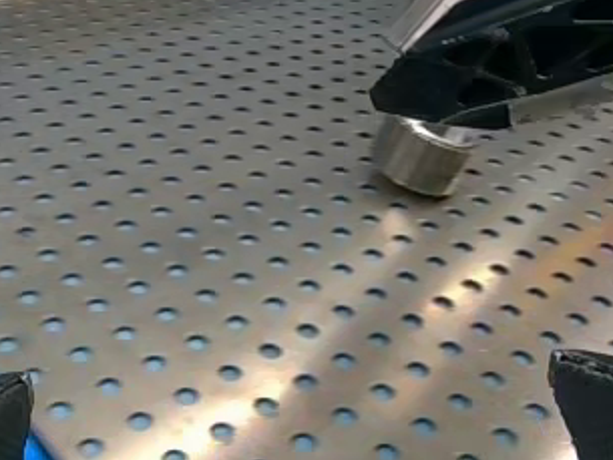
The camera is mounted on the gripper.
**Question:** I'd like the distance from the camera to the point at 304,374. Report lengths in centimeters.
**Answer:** Approximately 22.6 centimeters.

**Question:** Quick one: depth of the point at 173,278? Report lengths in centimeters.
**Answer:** Looks like 25.5 centimeters.

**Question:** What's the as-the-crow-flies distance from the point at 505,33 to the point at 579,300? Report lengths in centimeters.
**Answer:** Around 11.3 centimeters.

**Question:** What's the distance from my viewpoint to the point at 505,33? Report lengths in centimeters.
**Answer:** Depth: 19.8 centimeters.

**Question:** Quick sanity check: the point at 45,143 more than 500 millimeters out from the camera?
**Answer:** no

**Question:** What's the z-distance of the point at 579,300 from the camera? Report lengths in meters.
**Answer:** About 0.275 meters from the camera.

